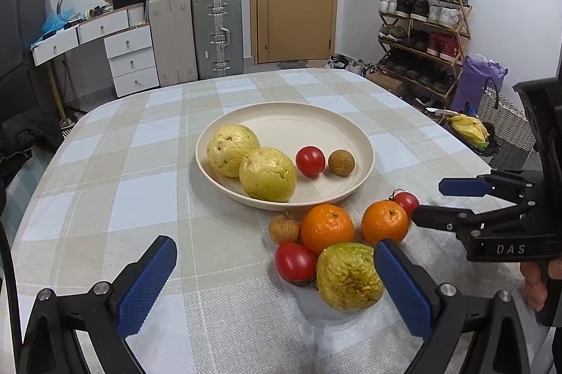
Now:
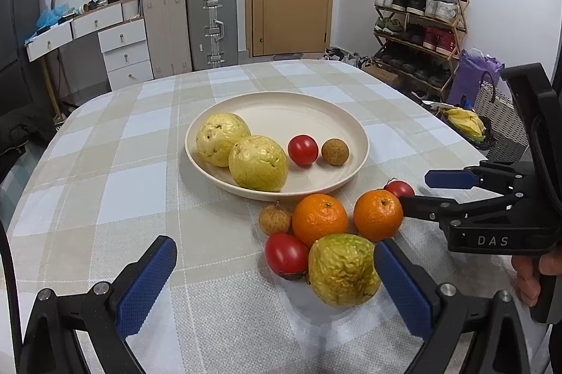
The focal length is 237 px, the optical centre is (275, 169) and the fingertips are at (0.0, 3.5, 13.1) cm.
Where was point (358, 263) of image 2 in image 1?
[363, 270]
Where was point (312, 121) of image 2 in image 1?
[319, 132]
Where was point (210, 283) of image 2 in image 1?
[221, 289]
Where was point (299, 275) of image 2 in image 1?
[307, 281]
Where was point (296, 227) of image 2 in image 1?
[304, 236]
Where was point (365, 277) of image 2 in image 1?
[370, 283]
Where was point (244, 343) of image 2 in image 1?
[254, 346]
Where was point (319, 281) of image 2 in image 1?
[327, 288]
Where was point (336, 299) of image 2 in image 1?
[343, 304]
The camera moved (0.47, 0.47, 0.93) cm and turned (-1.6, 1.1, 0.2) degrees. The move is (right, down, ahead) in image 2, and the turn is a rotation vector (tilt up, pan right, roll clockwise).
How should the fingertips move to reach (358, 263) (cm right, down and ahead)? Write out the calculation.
Match in image 1: (363, 270)
Lens distortion: too large to triangulate
Depth by eye ≈ 14.1 cm
Right of the camera ≈ 5.4 cm
Down from the camera ≈ 6.2 cm
Offset = (right, down, depth) − fingertips = (5.4, 6.2, 14.1) − (0.0, 3.5, 13.1) = (5.4, 2.7, 1.0) cm
Would the fingertips close on that exact spot? no
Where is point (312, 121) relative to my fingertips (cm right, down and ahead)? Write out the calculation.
Match in image 1: (319, 132)
Lens distortion: small
Corrected for the turn = (319, 132) rotated by (1.6, -1.1, -0.2) degrees = (314, 125)
Disparity in y = 125 − 121 = 4 px, too small to triangulate
Depth by eye ≈ 35.4 cm
Right of the camera = (x − centre x) × depth ÷ focal length = (312 − 275) × 35.4 ÷ 237 = 5.5 cm
Down from the camera = (y − centre y) × depth ÷ focal length = (121 − 169) × 35.4 ÷ 237 = -7.2 cm
Offset = (right, down, depth) − fingertips = (5.5, -7.2, 35.4) − (0.0, 3.5, 13.1) = (5.5, -10.7, 22.3) cm
Would the fingertips close on that exact spot? no
